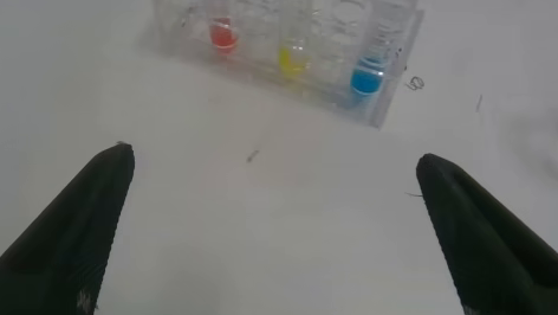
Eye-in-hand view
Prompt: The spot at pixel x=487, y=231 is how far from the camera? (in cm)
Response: 9.2 cm.

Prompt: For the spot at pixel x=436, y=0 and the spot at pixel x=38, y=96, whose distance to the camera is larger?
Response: The spot at pixel x=436, y=0.

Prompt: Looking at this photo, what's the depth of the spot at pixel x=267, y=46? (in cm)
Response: 40.2 cm.

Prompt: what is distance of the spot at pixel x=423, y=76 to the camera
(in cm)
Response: 41.3 cm.

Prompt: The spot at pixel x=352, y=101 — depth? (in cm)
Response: 39.1 cm.

